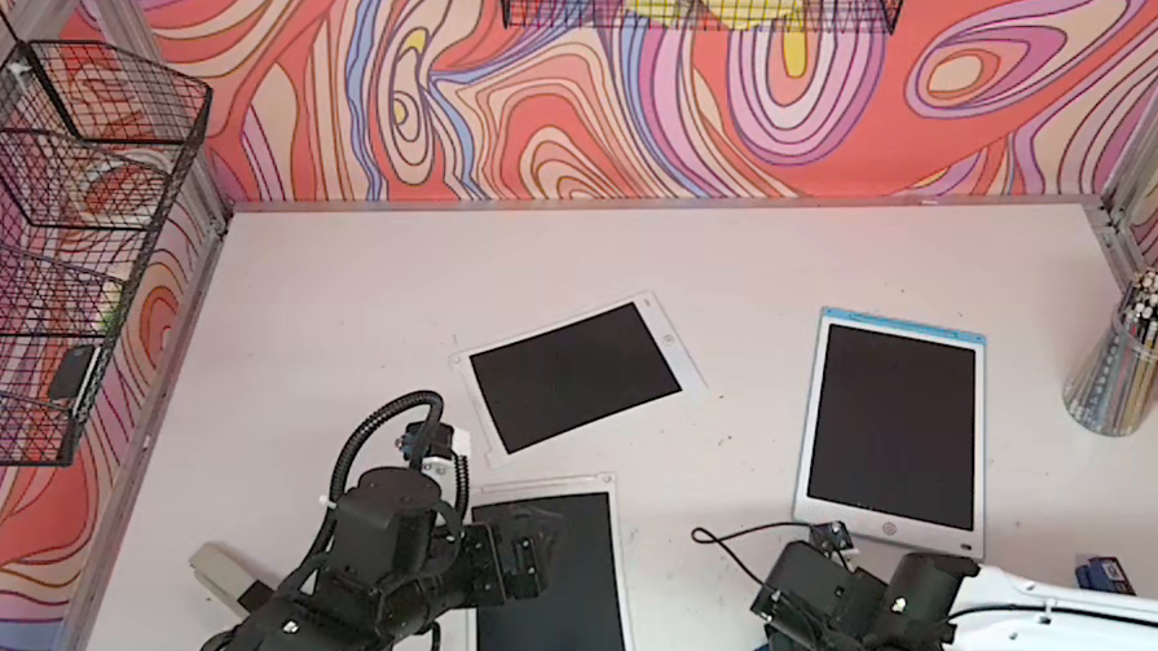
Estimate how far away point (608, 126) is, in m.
1.182
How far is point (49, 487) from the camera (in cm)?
92.3
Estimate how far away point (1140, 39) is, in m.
1.094
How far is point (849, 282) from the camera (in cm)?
116.2
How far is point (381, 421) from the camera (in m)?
0.611
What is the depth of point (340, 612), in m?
0.621
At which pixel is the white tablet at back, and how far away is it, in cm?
(593, 369), 107.3 cm
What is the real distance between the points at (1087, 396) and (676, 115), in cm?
56.5
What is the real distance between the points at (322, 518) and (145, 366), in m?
0.597
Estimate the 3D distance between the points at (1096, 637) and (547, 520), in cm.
41.2
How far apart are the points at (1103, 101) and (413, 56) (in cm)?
83.5
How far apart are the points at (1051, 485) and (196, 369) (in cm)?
95.0
